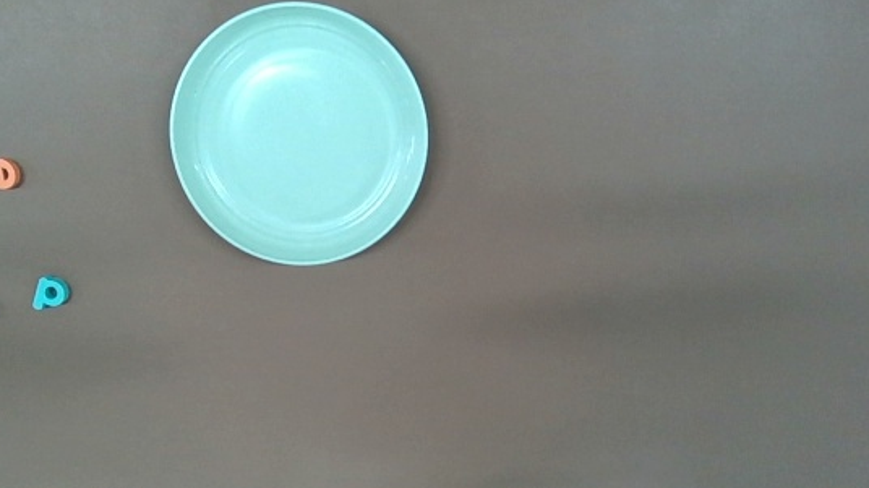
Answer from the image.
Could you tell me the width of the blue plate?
19.7 cm
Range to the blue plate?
49.8 cm
